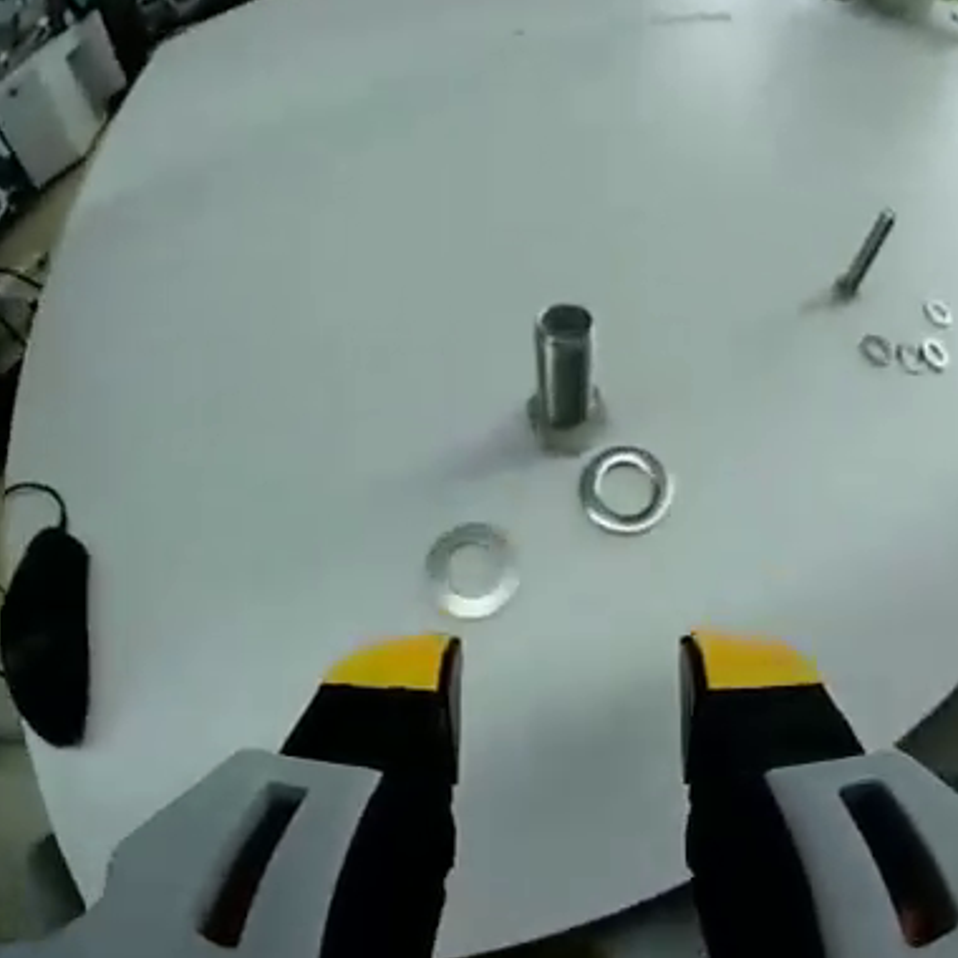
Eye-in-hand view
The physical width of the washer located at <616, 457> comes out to 1.4in.
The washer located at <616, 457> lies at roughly 8.3in from the camera.
